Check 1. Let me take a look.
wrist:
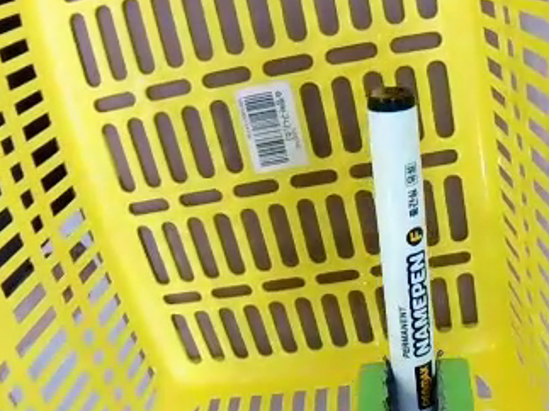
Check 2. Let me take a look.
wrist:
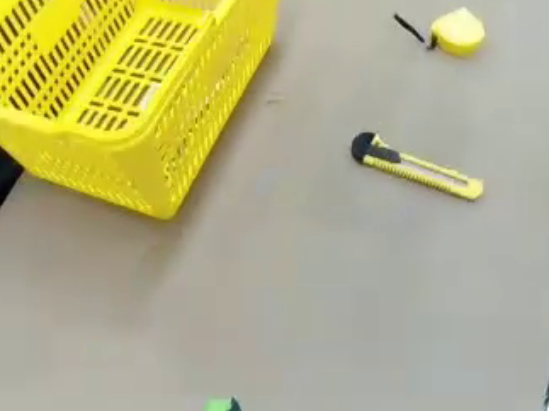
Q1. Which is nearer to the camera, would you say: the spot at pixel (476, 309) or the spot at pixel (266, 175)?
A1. The spot at pixel (476, 309).

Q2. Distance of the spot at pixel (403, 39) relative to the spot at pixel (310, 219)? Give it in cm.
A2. 27.3 centimetres.

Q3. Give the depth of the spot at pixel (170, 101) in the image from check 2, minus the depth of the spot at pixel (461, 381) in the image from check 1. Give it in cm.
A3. 34.2 centimetres.

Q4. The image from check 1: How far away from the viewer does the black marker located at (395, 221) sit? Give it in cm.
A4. 11.4 centimetres.

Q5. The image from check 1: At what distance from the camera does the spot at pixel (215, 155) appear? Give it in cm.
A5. 28.0 centimetres.

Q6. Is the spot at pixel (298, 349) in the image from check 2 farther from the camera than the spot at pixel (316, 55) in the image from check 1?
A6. Yes.

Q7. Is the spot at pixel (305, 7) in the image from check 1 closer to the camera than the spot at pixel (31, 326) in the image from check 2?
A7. Yes.

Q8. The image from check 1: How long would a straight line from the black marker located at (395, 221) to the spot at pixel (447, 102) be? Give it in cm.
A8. 15.6 centimetres.

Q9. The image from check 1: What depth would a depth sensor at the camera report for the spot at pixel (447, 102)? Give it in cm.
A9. 25.4 centimetres.

